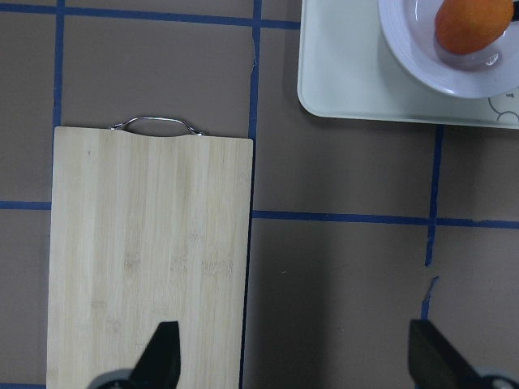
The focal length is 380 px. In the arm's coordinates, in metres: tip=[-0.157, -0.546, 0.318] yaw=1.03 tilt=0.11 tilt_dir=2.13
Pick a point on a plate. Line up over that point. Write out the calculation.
Plate: pixel (483, 73)
Spot straight below the gripper: (261, 237)
Error right in the image ≈ 0.268 m
Error up in the image ≈ 0.195 m
Image right, in the arm's axes = (cos(yaw), sin(yaw)) = (cos(1.03), sin(1.03)) = (0.515, 0.857)
Image up, in the arm's axes = (-sin(yaw), cos(yaw)) = (-0.857, 0.515)
Move = error right × image right + error up × image up = 0.268 × (0.515, 0.857) + 0.195 × (-0.857, 0.515) = (-0.029, 0.330) m
Target = tip + move = (-0.157, -0.546) + (-0.029, 0.330) = (-0.186, -0.216) m
Distance to move = √((-0.029)² + 0.330²) = 0.331 m
Already lined up (within 0.02 m)? 0.331 ≥ 0.02, so no
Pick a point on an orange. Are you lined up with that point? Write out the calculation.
Orange: pixel (469, 24)
Spot straight below the gripper: (261, 237)
Error right in the image ≈ 0.222 m
Error up in the image ≈ 0.231 m
Image right, in the arm's axes = (cos(yaw), sin(yaw)) = (cos(1.03), sin(1.03)) = (0.515, 0.857)
Image up, in the arm's axes = (-sin(yaw), cos(yaw)) = (-0.857, 0.515)
Move = error right × image right + error up × image up = 0.222 × (0.515, 0.857) + 0.231 × (-0.857, 0.515) = (-0.084, 0.309) m
Target = tip + move = (-0.157, -0.546) + (-0.084, 0.309) = (-0.241, -0.237) m
Distance to move = √((-0.084)² + 0.309²) = 0.320 m
Lined up (within 0.02 m)? 0.320 ≥ 0.02, so no
